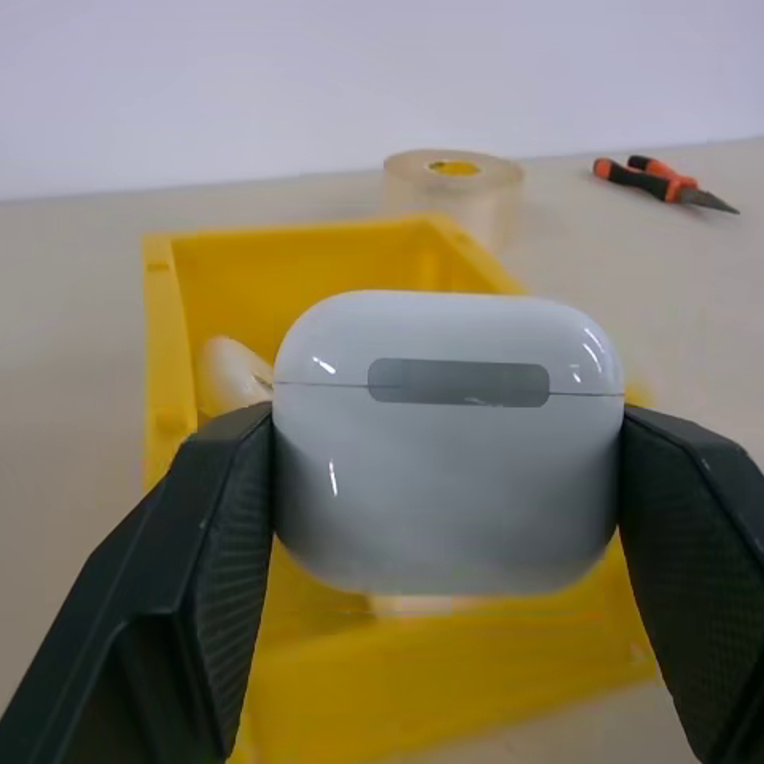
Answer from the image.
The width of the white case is 49 mm.
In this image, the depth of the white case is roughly 87 mm.
